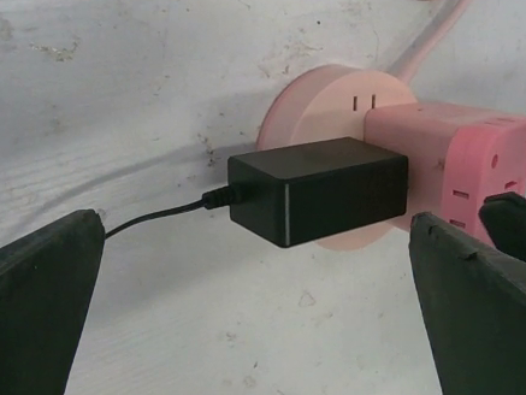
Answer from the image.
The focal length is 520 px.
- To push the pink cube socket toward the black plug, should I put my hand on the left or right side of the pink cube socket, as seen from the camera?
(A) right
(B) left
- (A) right
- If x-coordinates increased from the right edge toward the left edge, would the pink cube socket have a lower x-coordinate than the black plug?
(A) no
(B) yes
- (B) yes
